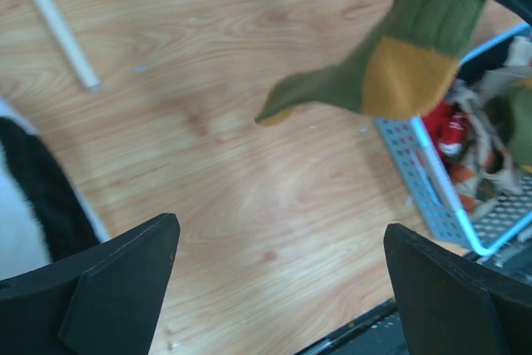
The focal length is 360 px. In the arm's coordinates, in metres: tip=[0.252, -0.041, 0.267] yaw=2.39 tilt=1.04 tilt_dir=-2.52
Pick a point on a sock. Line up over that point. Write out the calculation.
Sock: pixel (391, 79)
Where the gripper would land: (205, 227)
Error right in the picture ~ 0.056 m
Error up in the picture ~ 0.072 m
Picture right, in the arm's axes = (cos(yaw), sin(yaw)) = (cos(2.39), sin(2.39)) = (-0.731, 0.683)
Picture up, in the arm's axes = (-sin(yaw), cos(yaw)) = (-0.683, -0.731)
Move = error right * picture right + error up * picture up = 0.056 * (-0.731, 0.683) + 0.072 * (-0.683, -0.731) = (-0.090, -0.014) m
Target = tip + move = (0.252, -0.041) + (-0.090, -0.014) = (0.162, -0.055) m
Distance to move = sqrt((-0.090)**2 + (-0.014)**2) = 0.091 m
Lined up already (within 0.02 m)? 0.091 >= 0.02, so no
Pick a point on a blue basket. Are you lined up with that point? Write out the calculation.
Blue basket: pixel (484, 234)
Where the gripper would land: (205, 227)
Error right in the picture ~ 0.328 m
Error up in the picture ~ -0.003 m
Picture right, in the arm's axes = (cos(yaw), sin(yaw)) = (cos(2.39), sin(2.39)) = (-0.731, 0.683)
Picture up, in the arm's axes = (-sin(yaw), cos(yaw)) = (-0.683, -0.731)
Move = error right * picture right + error up * picture up = 0.328 * (-0.731, 0.683) + (-0.003) * (-0.683, -0.731) = (-0.238, 0.226) m
Target = tip + move = (0.252, -0.041) + (-0.238, 0.226) = (0.014, 0.185) m
Distance to move = sqrt((-0.238)**2 + 0.226**2) = 0.328 m
Lined up (within 0.02 m)? 0.328 >= 0.02, so no
